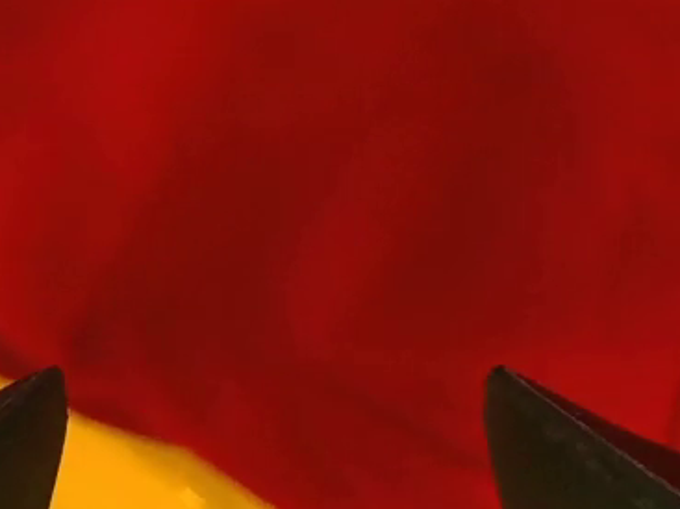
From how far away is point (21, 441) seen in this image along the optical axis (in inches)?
4.59

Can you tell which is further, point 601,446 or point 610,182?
point 610,182

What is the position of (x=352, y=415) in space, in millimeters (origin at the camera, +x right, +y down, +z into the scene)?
(3, 41, 182)

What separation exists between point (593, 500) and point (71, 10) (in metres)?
0.137

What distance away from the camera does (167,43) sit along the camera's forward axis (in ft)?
0.513

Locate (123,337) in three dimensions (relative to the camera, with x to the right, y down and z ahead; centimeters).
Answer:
(-5.4, 2.1, 17.7)

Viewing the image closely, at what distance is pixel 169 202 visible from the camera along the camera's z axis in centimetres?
16.9

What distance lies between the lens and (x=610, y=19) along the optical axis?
0.161 meters

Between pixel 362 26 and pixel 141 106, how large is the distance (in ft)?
0.167

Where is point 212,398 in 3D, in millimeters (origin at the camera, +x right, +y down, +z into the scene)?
(-33, 37, 182)

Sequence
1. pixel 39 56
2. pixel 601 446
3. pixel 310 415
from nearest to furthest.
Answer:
pixel 601 446, pixel 39 56, pixel 310 415

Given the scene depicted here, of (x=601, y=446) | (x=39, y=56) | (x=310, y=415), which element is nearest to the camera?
(x=601, y=446)

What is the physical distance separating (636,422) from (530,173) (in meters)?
0.072

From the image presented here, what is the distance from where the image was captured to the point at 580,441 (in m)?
0.107

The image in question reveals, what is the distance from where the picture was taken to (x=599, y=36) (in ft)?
0.530

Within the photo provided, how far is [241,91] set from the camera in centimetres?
16.1

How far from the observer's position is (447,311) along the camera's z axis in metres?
0.179

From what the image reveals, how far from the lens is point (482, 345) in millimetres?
182

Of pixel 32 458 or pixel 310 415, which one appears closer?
pixel 32 458

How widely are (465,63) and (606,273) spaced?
0.060m

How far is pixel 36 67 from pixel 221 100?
41mm

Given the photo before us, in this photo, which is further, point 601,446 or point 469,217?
point 469,217
